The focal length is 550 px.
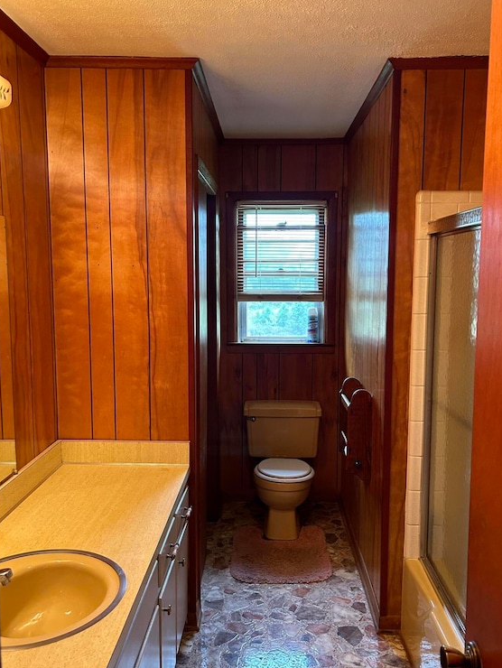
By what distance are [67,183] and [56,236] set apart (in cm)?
22

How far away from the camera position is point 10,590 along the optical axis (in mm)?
1496

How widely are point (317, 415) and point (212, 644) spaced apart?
1.60 meters

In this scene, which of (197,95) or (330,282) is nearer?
(197,95)

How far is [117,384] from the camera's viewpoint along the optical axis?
2382 millimetres

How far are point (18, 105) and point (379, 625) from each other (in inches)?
103

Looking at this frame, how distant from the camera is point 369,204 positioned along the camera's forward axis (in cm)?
281

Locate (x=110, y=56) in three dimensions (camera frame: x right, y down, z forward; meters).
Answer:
(-0.56, -1.11, 2.22)

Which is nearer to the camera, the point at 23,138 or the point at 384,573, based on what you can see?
the point at 23,138

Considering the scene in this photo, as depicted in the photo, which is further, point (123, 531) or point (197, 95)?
point (197, 95)

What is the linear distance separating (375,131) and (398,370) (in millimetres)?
1171

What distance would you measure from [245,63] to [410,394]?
1.55m

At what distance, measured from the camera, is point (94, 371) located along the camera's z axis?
238cm

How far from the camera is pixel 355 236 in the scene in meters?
3.27

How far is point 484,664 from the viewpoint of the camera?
90cm

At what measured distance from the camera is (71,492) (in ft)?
6.77

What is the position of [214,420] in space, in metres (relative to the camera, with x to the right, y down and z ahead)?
(-0.24, 0.56, 3.59)

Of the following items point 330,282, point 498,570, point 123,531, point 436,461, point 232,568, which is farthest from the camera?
point 330,282

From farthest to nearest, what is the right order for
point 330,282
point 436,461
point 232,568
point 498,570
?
point 330,282 > point 232,568 > point 436,461 > point 498,570

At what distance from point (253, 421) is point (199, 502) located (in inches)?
45.1

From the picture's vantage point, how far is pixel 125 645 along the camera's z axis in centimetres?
129

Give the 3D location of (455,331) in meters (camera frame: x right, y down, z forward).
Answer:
(0.77, -0.01, 2.06)

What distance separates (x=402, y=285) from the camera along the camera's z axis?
234 centimetres
